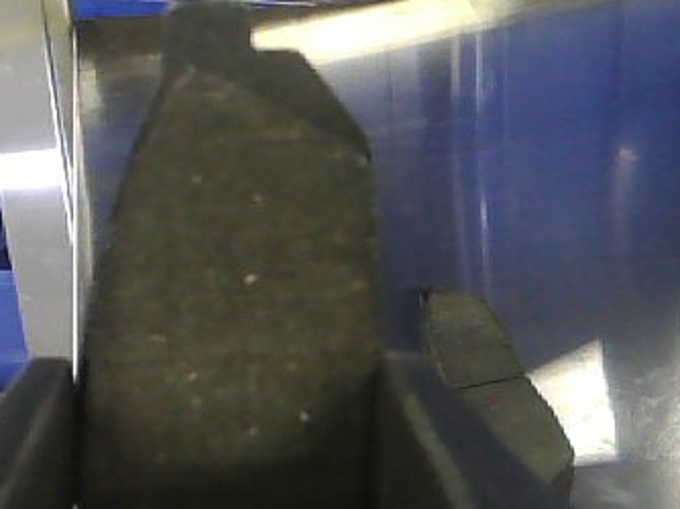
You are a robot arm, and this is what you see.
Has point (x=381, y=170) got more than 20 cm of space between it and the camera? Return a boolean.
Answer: True
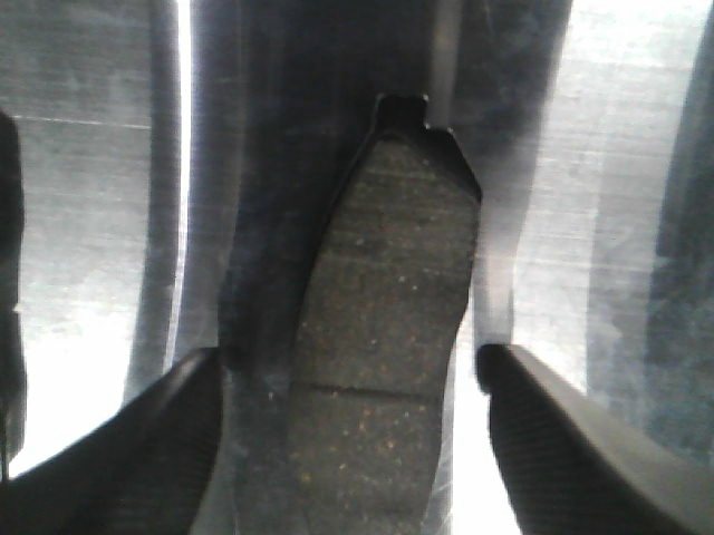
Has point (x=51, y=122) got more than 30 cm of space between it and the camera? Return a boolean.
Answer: False
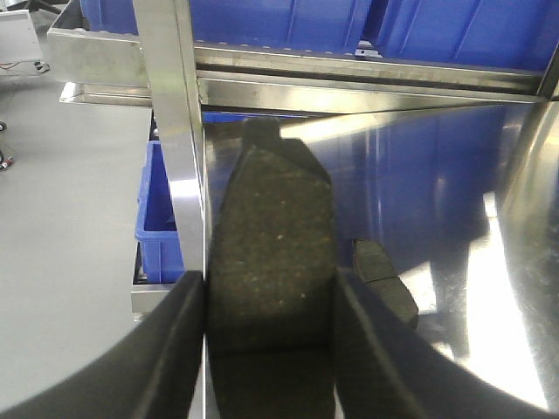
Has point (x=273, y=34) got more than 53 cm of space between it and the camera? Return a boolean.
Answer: True
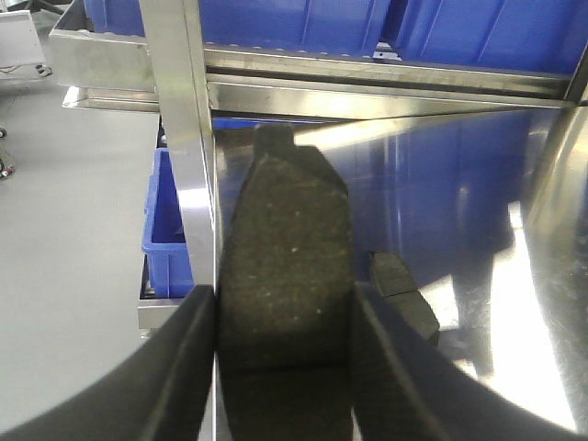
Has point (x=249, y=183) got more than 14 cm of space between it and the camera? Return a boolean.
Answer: False
